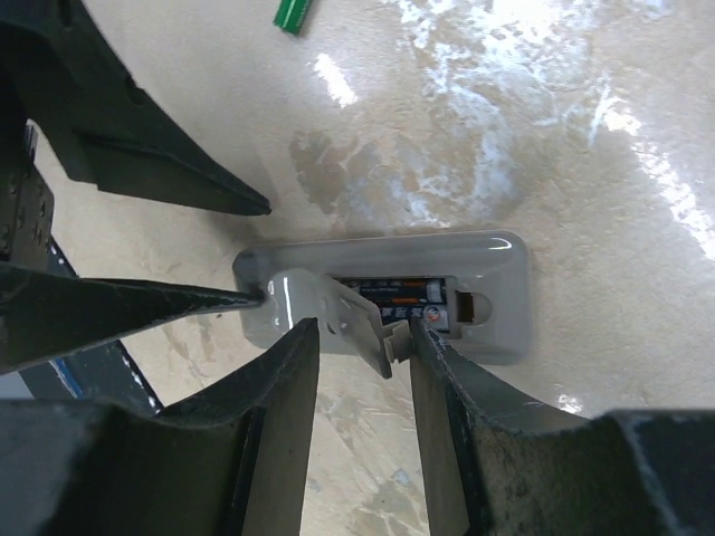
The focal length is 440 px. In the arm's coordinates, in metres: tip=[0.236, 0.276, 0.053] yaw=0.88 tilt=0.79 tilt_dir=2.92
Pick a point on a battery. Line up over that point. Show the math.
Battery: pixel (413, 290)
Spot straight below the gripper: (362, 327)
Gap right in the image ≈ 0.010 m
Gap up in the image ≈ 0.008 m
Image right, in the arm's axes = (cos(yaw), sin(yaw)) = (cos(0.88), sin(0.88)) = (0.637, 0.771)
Image up, in the arm's axes = (-sin(yaw), cos(yaw)) = (-0.771, 0.637)
Move = gap right × image right + gap up × image up = 0.010 × (0.637, 0.771) + 0.008 × (-0.771, 0.637) = (0.000, 0.013) m
New position = tip + move = (0.236, 0.276) + (0.000, 0.013) = (0.236, 0.289) m
Length of the move = √(0.000² + 0.013²) = 0.013 m
Lined up before moving (within 0.02 m)? 0.013 < 0.02, so yes
